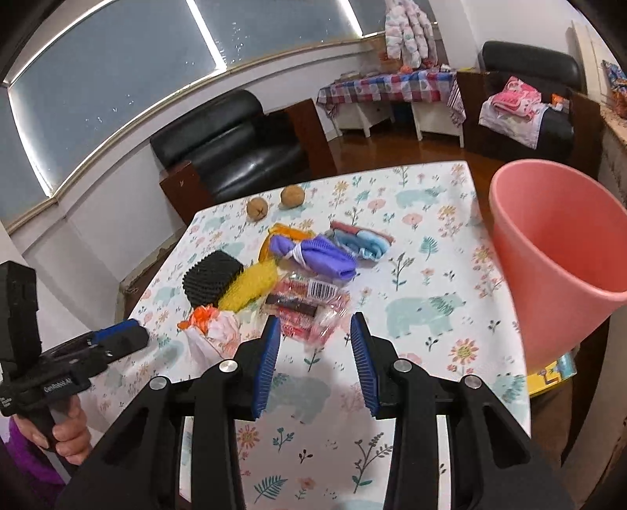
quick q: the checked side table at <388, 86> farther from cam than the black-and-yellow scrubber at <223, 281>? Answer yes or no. yes
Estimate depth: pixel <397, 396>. 6.6 cm
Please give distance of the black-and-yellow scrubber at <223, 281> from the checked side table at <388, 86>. 176.5 cm
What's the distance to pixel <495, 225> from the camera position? 18.0 cm
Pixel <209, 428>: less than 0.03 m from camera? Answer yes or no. no
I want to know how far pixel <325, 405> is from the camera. 15.1 cm
